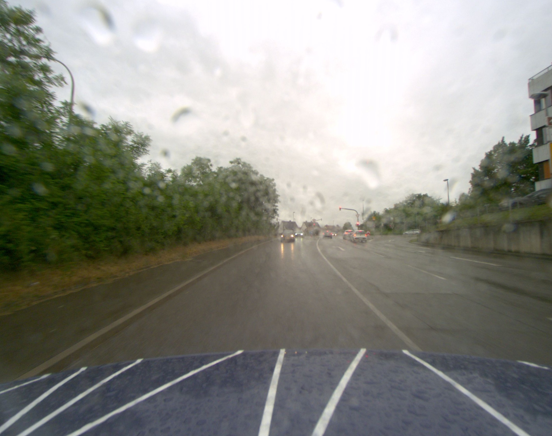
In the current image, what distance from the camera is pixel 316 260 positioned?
11961mm

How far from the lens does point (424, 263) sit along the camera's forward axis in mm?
10386

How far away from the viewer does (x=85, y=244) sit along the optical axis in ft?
23.6

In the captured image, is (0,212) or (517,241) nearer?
(0,212)

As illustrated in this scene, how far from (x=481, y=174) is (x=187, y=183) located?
3297cm

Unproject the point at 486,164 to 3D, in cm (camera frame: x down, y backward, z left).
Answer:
(-636, -2812, -2521)

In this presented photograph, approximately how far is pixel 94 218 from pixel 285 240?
24.8m

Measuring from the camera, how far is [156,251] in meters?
10.7

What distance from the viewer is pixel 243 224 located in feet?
96.1

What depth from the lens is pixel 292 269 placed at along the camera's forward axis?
370 inches

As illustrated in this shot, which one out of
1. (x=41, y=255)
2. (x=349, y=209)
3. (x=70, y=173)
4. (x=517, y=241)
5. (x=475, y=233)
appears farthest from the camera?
(x=349, y=209)

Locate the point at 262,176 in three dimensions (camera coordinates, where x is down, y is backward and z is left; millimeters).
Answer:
(-6493, -38055, 2097)

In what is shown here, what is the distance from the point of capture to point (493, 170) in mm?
26776

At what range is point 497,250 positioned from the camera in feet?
44.4

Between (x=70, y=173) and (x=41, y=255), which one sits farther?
(x=70, y=173)

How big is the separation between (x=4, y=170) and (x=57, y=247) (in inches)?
74.4

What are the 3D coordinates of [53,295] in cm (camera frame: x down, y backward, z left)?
(174, -538, 495)

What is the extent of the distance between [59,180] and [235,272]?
6.60 m

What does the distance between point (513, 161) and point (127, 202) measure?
119 ft

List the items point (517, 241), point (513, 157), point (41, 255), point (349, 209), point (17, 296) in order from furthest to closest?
point (349, 209), point (513, 157), point (517, 241), point (41, 255), point (17, 296)

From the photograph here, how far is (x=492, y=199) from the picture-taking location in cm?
2504

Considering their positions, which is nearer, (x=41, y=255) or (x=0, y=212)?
(x=0, y=212)

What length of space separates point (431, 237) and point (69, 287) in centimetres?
2493
